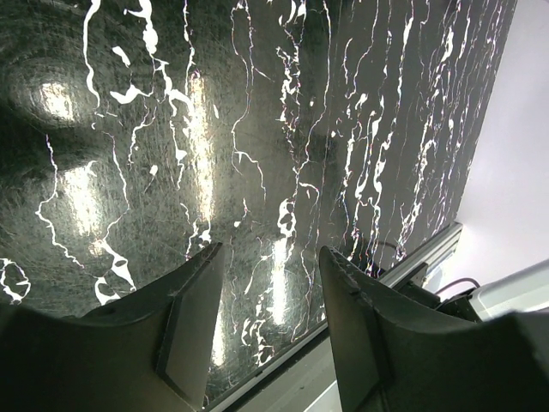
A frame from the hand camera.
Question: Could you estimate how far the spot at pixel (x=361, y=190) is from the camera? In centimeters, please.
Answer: The depth is 41.4 cm.

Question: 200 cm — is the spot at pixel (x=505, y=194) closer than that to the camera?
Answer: Yes.

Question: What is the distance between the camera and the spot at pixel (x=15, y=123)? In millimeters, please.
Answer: It's 158 mm away.

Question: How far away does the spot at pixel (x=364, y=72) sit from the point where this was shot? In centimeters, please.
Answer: Close to 33.9 cm.

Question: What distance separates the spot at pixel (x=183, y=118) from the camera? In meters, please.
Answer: 0.218 m from the camera.

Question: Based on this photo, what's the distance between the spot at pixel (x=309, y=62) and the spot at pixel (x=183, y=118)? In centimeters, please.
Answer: ~12.6 cm

